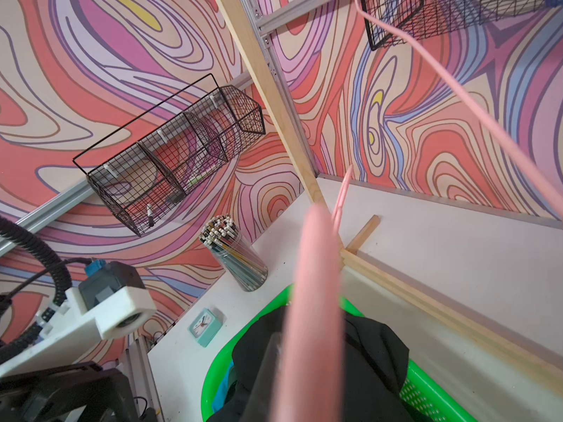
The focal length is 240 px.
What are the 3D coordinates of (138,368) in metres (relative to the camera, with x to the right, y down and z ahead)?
(-0.349, 0.360, 0.596)

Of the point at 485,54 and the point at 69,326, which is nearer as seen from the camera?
the point at 69,326

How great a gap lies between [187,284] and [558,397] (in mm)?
768

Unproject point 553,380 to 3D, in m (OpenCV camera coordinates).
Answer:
(0.323, 0.187, 0.265)

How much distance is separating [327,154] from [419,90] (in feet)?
1.181

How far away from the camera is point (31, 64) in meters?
0.442

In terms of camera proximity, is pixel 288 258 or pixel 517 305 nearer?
pixel 517 305

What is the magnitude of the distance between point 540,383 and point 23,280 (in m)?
0.883

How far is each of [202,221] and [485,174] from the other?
2.318ft

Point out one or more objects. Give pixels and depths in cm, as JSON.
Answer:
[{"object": "small clock", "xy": [205, 326], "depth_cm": 56.3}]

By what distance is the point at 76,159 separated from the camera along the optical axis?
1.663 ft

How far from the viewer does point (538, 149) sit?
1.291 ft

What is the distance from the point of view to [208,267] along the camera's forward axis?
0.750 m

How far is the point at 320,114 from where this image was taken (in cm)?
71.4

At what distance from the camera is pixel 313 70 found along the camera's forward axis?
0.635 meters

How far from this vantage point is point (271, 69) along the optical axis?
2.250 ft

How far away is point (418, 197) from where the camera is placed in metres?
0.604

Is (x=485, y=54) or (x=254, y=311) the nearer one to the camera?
(x=485, y=54)
